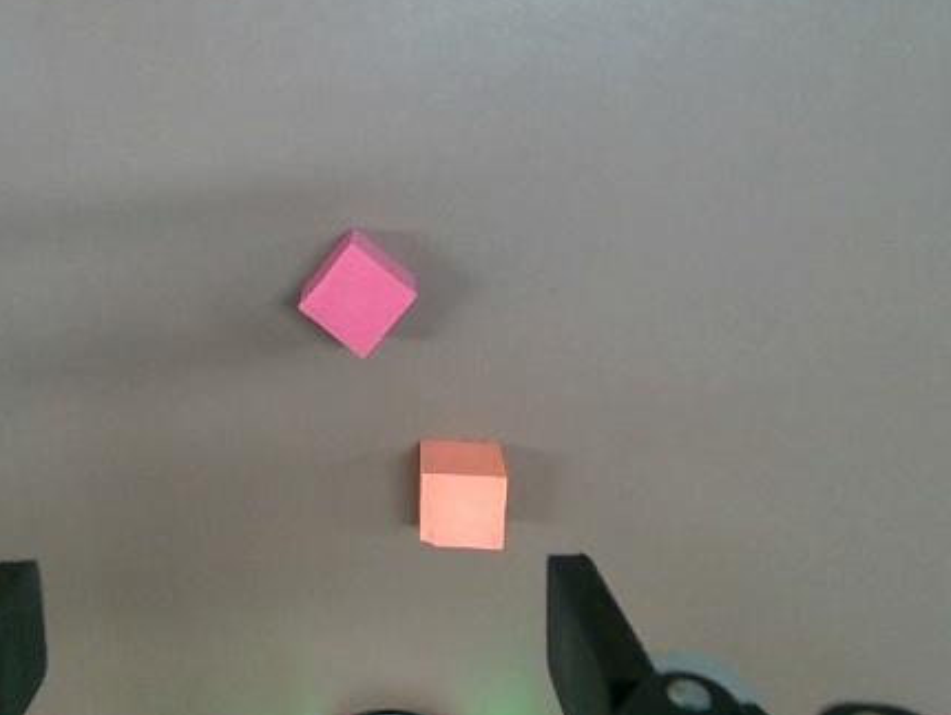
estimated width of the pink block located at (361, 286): 6.3 cm
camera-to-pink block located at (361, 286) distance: 59.0 cm
